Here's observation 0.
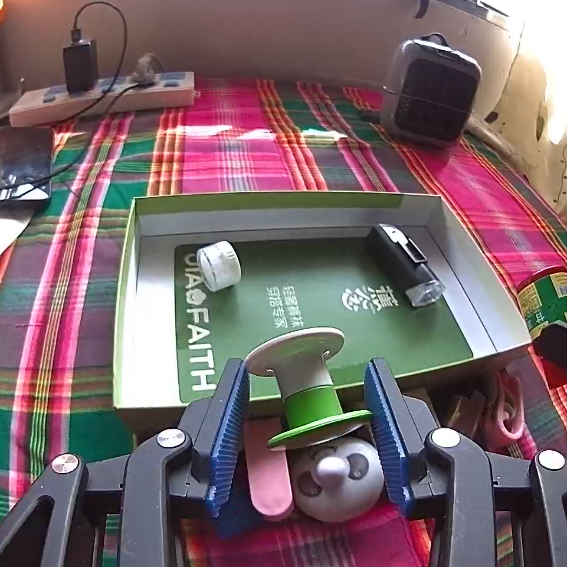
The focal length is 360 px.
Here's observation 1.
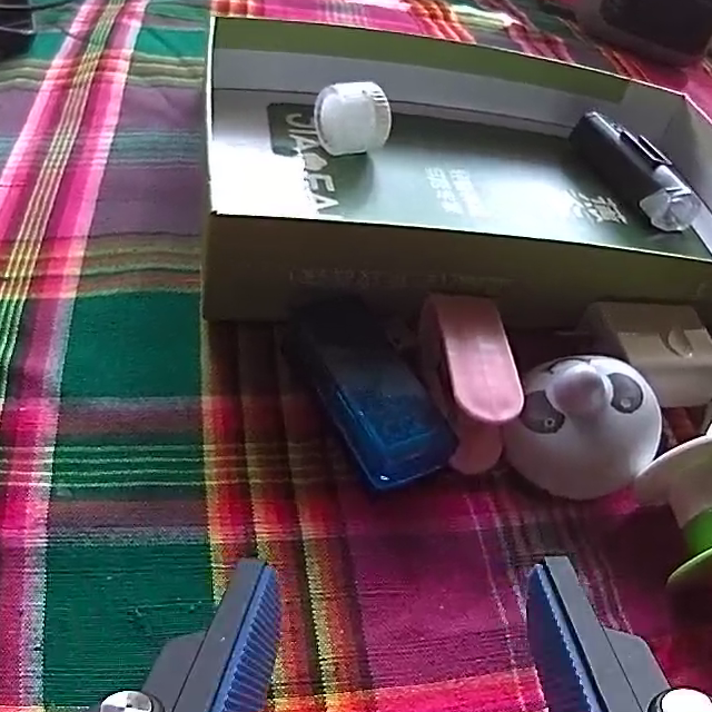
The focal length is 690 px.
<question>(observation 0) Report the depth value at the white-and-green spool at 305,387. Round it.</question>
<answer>11 cm.</answer>
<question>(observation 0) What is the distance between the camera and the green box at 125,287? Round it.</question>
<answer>18 cm.</answer>
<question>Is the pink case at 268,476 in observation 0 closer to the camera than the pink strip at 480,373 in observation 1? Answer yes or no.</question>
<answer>Yes.</answer>
